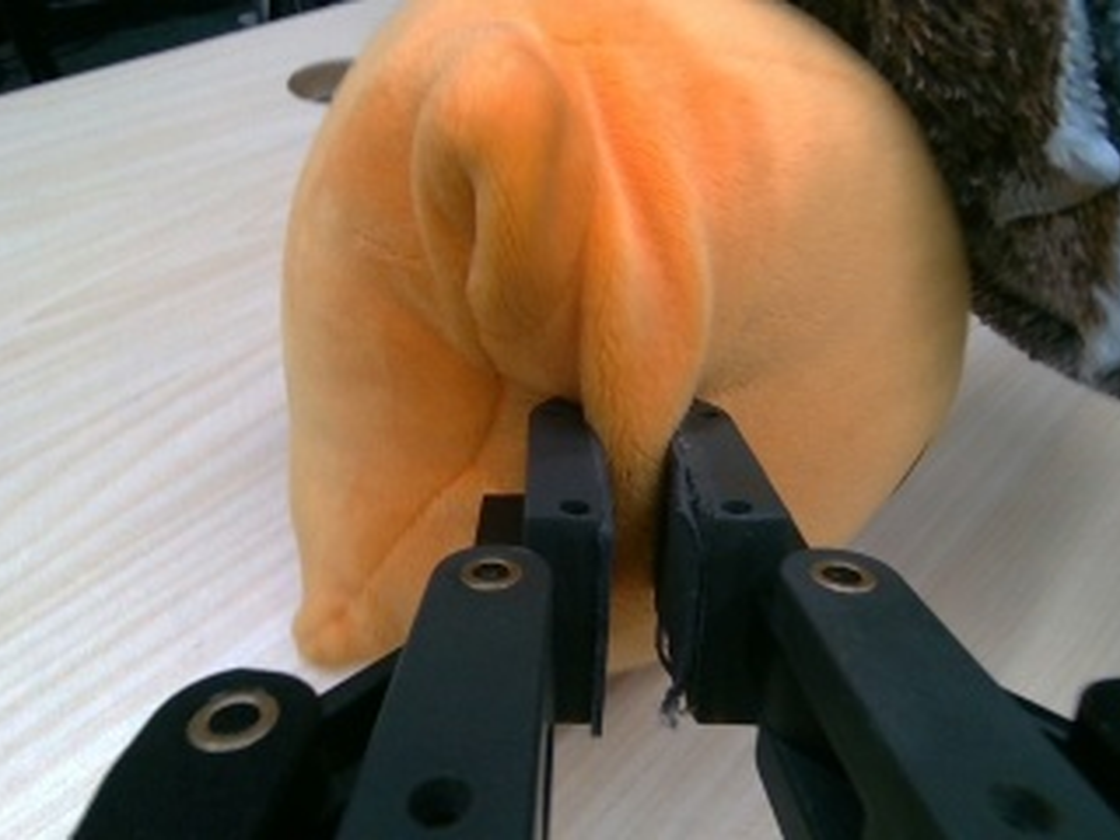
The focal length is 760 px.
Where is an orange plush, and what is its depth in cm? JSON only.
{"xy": [624, 222], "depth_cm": 10.9}
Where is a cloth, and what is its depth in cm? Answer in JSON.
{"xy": [1107, 113], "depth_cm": 10.3}
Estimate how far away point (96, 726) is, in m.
0.156
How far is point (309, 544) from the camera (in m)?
0.153
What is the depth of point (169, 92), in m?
0.351
